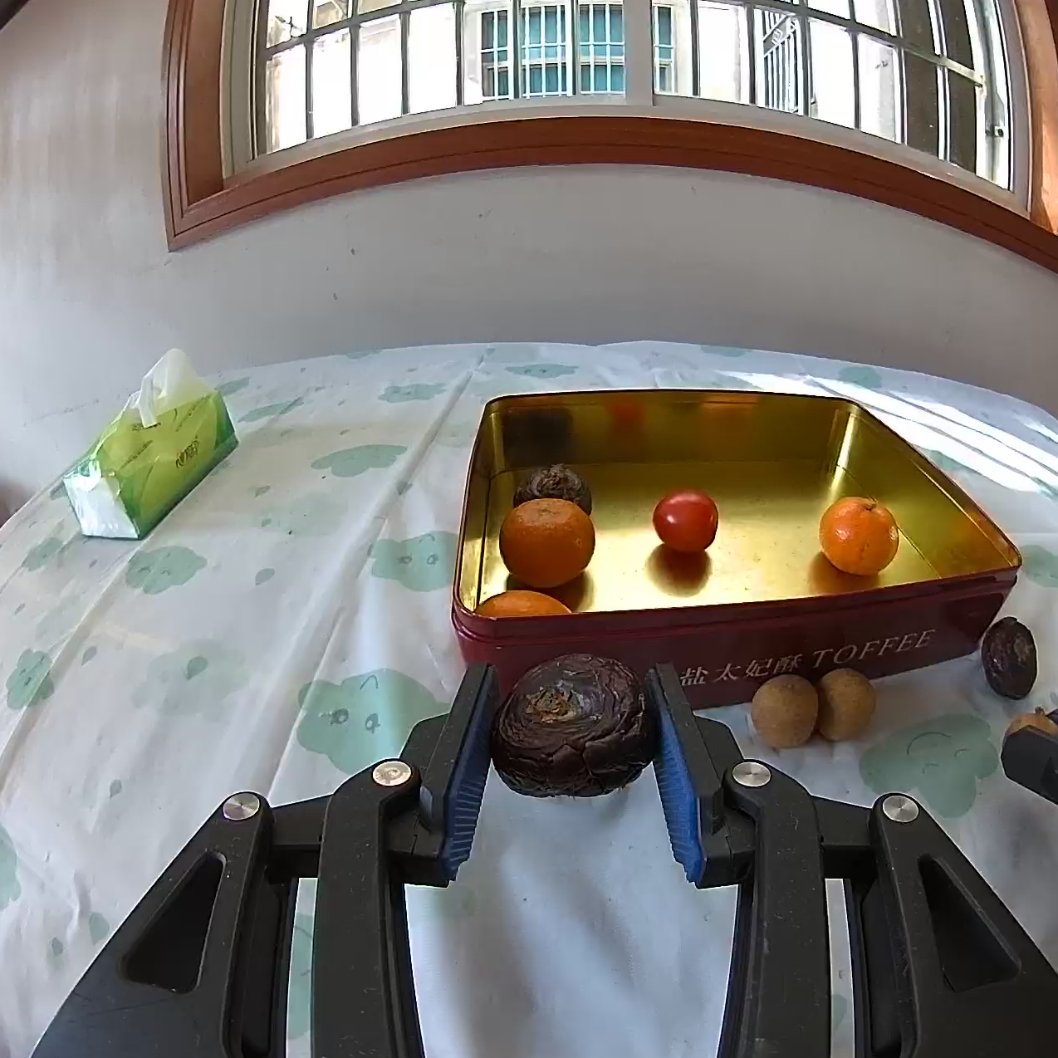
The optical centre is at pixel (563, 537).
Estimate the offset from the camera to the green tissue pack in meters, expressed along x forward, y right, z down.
[0.285, -0.292, -0.082]
